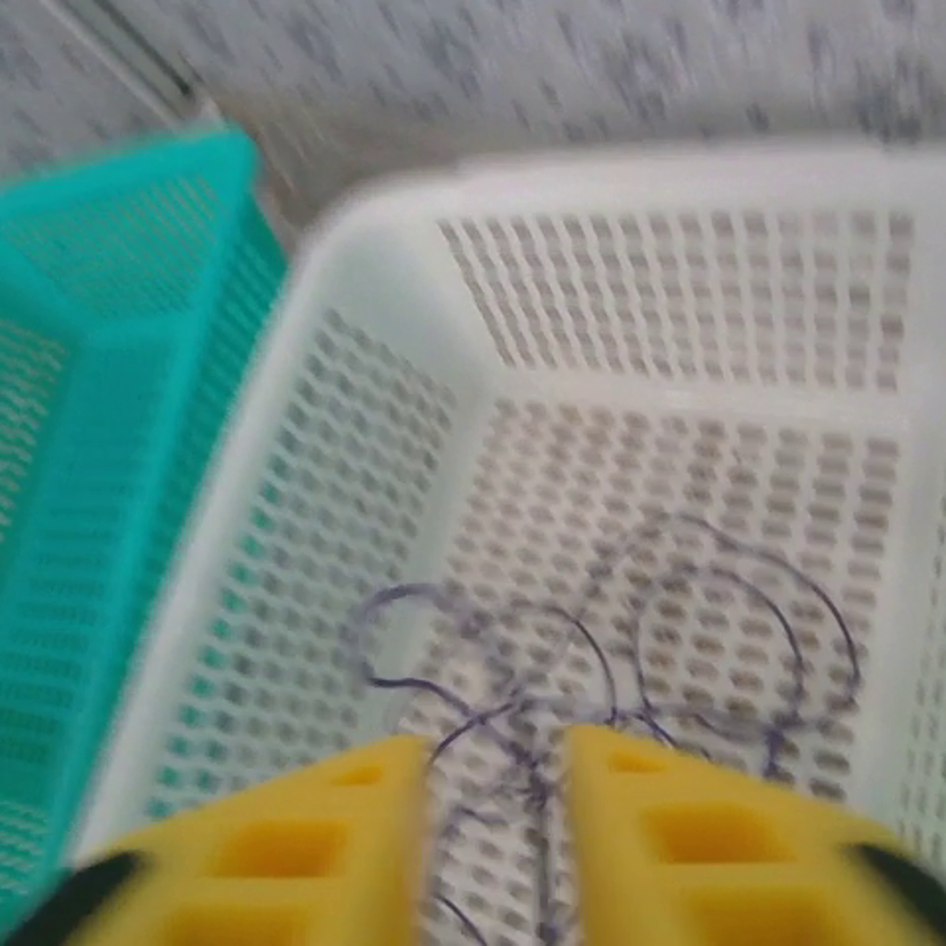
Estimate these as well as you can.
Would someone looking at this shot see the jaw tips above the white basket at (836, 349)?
No
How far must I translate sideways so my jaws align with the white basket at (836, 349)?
Right by 12.4 cm
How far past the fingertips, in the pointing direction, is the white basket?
19.6 cm
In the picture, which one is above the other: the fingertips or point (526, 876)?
The fingertips
